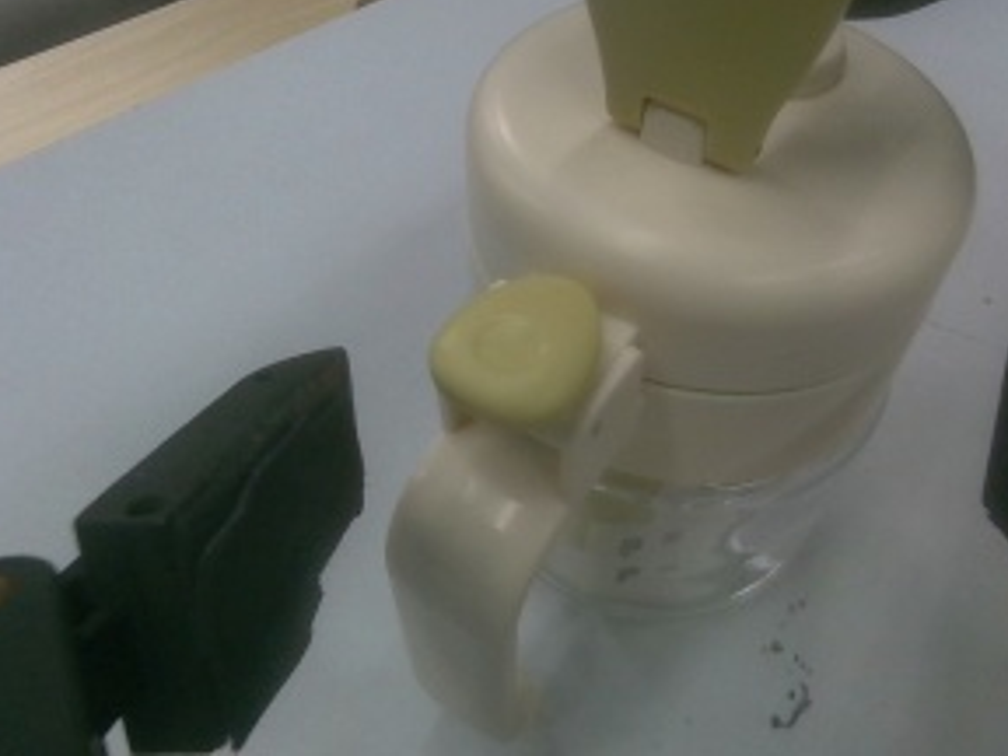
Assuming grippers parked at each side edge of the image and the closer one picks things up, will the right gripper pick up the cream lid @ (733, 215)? Yes
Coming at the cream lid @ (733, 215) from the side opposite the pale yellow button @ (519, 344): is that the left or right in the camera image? Right
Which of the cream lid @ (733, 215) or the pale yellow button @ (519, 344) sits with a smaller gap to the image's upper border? The cream lid
